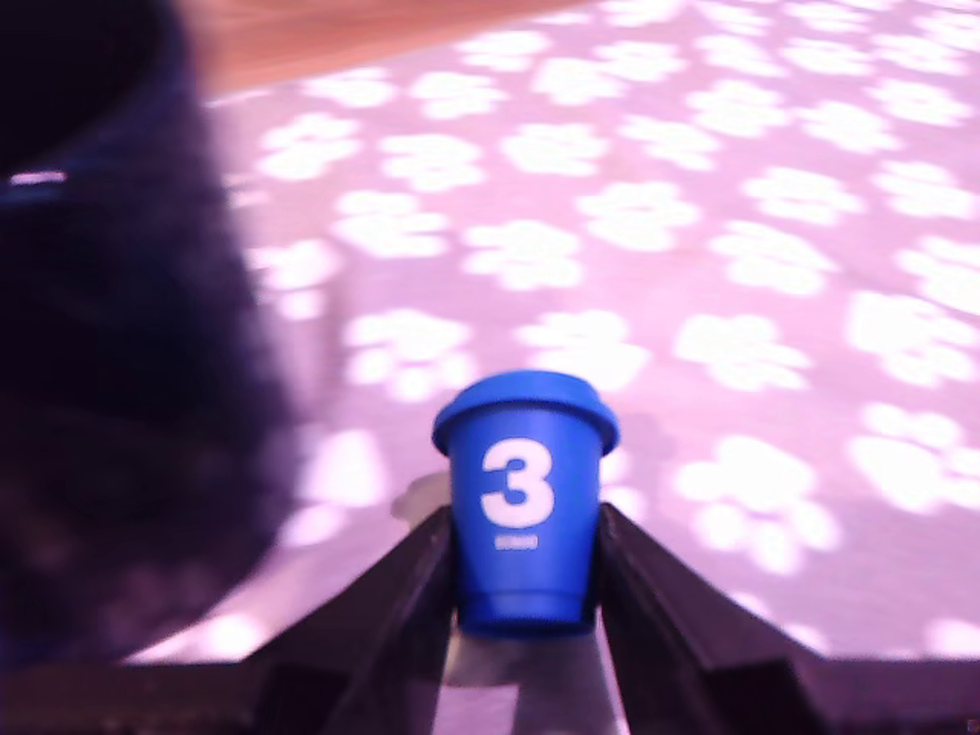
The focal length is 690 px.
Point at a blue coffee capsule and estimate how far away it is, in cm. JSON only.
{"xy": [524, 522], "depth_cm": 11.2}
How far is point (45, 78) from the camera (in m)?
0.121
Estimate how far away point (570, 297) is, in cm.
19.5
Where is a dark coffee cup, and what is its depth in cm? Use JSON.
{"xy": [106, 305], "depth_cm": 8.1}
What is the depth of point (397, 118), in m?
0.249
